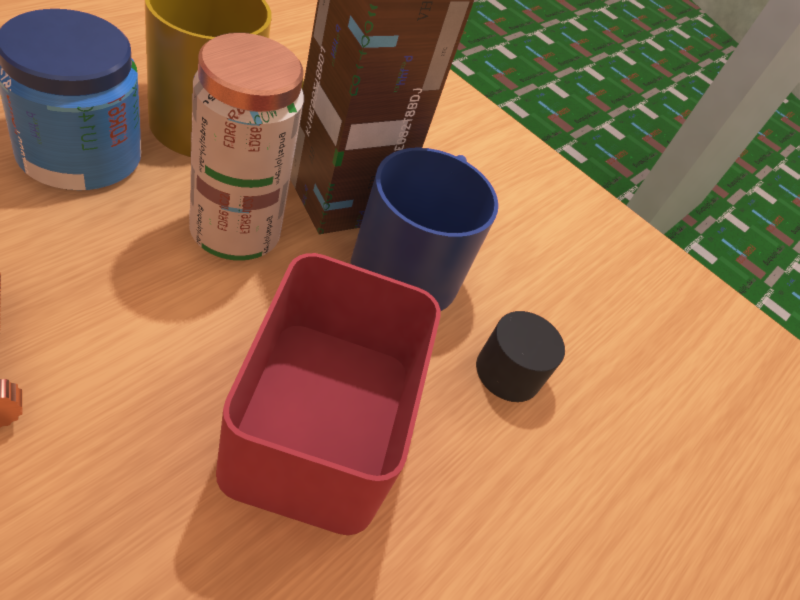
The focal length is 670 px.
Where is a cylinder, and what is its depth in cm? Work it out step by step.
Location: (520, 356)
Edges: (491, 392), (546, 320)
Span in the image = √((546 − 491)² + (392 − 320)²) = 91 px
Real span ≈ 6.4 cm
Depth = focal length × real span ÷ span in the image = 670 × 6.4 ÷ 91 = 47.1 cm
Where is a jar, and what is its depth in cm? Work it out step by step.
Location: (70, 98)
Edges: (65, 9), (73, 189)
Span in the image = √((73 − 65)² + (189 − 9)²) = 180 px
Real span ≈ 12.2 cm
Depth = focal length × real span ÷ span in the image = 670 × 12.2 ÷ 180 = 45.4 cm
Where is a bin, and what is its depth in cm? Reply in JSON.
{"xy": [328, 395], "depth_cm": 43.9}
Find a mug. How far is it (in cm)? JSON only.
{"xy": [431, 204], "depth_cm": 52.8}
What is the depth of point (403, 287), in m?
0.418
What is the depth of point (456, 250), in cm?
45.2
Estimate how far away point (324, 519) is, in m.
0.377
